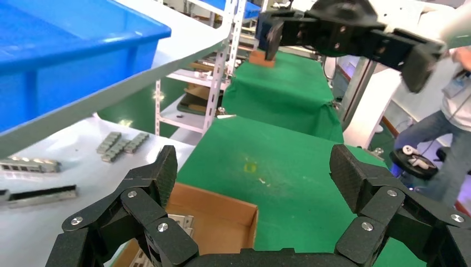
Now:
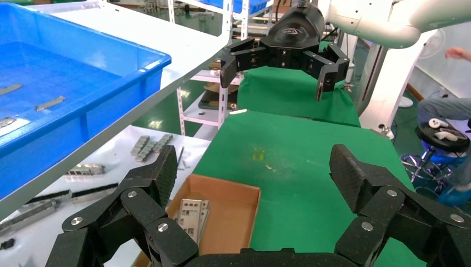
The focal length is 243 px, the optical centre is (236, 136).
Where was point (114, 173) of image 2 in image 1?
[71, 173]
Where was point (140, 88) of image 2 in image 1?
[128, 58]
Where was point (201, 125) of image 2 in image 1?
[176, 129]
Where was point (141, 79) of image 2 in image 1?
[132, 44]
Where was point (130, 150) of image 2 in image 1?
[96, 147]
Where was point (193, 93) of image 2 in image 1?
[169, 96]
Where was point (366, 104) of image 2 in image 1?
[347, 125]
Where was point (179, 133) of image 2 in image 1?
[155, 134]
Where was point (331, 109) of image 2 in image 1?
[317, 125]
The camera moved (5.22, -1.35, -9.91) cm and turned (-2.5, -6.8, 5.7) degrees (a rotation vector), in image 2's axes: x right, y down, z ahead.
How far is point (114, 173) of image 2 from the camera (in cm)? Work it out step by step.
Same point in image 1: (71, 173)
Lens distortion: small
With the camera's turn undone = (71, 173) rotated by (2.5, 6.8, -5.7) degrees = (115, 174)
Shift in x = 115 - 114 = 1 px, too small to triangulate
Estimated depth ≈ 79.9 cm
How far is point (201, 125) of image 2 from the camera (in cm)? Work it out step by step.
Same point in image 1: (176, 129)
Lens distortion: small
With the camera's turn undone = (176, 129) rotated by (2.5, 6.8, -5.7) degrees = (205, 123)
Shift in x = 205 - 201 = 4 px, too small to triangulate
Estimated depth ≈ 217.3 cm
